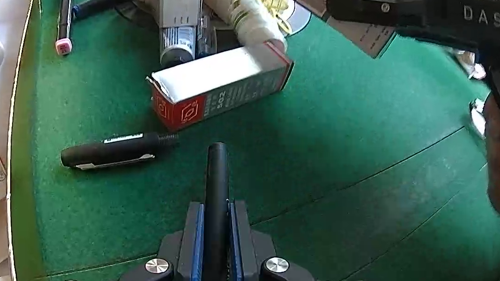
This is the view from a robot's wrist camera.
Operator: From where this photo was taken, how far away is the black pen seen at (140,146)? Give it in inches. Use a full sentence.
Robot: The black pen seen at (140,146) has a depth from the camera of 5.8 in.
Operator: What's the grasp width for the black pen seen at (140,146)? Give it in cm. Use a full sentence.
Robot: A gripper closing on the black pen seen at (140,146) needs an opening of about 1.5 cm.
